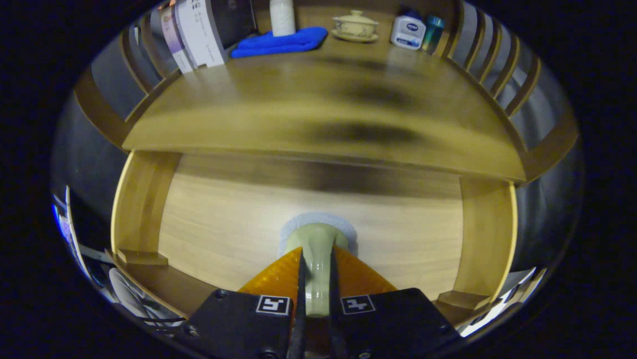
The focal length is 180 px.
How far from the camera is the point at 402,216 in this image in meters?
0.195

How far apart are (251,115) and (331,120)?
6.9 cm

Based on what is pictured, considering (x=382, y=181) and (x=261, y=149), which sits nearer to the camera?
(x=261, y=149)

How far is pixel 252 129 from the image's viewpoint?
0.132 m

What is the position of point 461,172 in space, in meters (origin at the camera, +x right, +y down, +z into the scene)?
(0.122, -0.007, 0.117)

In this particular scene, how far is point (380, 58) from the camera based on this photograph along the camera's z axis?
0.193 m

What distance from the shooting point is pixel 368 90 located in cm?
15.3

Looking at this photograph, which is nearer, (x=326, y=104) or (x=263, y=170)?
(x=326, y=104)

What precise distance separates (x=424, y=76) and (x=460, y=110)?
81 millimetres

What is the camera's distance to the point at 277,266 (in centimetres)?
10.4

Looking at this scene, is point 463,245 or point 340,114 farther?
point 463,245

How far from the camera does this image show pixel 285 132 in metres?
0.130

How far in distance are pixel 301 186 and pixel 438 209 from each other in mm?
183

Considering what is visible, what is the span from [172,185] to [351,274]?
29.8cm

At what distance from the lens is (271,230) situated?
195 mm

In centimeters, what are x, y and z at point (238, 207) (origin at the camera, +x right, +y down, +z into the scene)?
(-10.0, 4.0, 20.7)

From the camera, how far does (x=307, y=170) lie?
8.79 inches

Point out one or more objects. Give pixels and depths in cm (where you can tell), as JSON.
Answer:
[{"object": "saucer", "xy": [355, 38]}, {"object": "wooden countertop", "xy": [304, 119], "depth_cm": 13.5}, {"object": "folded blue cloth", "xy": [281, 41]}, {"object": "small white-and-blue bottle", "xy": [408, 30]}, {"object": "white pump bottle", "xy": [281, 9]}]
